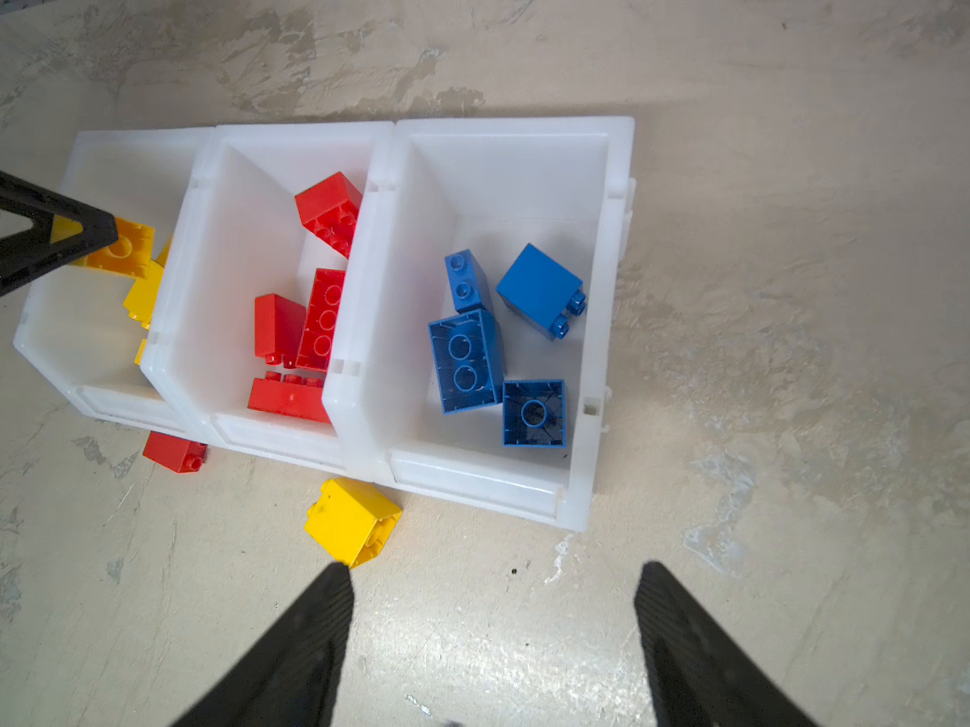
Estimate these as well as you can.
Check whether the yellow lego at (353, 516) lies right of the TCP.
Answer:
no
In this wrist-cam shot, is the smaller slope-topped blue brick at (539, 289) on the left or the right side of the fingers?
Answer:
From what I can see, right.
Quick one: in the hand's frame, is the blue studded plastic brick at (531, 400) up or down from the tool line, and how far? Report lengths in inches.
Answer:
It's 1.0 inches down.
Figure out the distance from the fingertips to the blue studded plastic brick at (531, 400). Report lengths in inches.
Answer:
That's about 4.9 inches.
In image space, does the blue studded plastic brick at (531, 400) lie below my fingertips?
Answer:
No.
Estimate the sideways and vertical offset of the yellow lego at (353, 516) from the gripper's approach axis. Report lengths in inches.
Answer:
Shift 3.3 inches left and 3.6 inches down.
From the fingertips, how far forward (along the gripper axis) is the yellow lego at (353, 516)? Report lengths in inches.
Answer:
That'd be 4.3 inches.
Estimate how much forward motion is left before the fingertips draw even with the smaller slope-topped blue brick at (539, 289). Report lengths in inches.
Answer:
Approximately 6.3 inches.
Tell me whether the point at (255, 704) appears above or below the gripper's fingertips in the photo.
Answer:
In the photo, the point at (255, 704) is below the gripper's fingertips.
